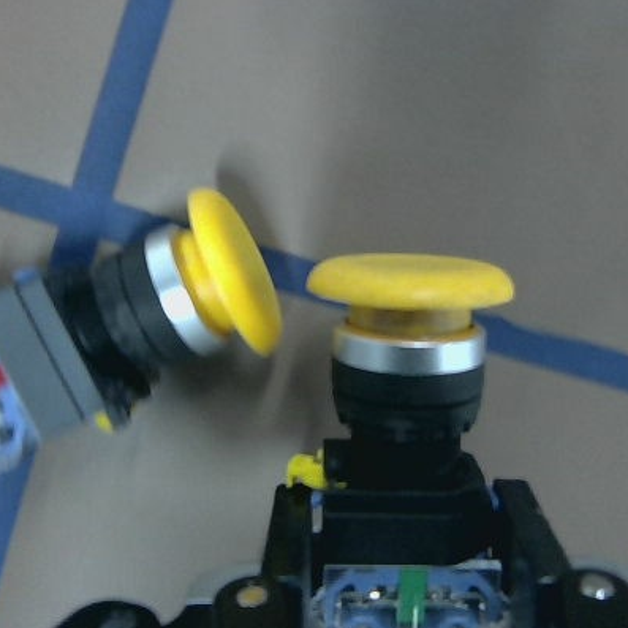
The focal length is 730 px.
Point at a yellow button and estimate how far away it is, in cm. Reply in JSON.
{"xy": [410, 283], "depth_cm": 12.7}
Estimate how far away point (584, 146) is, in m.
0.183
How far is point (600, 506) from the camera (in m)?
0.186
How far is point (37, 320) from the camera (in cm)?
15.7
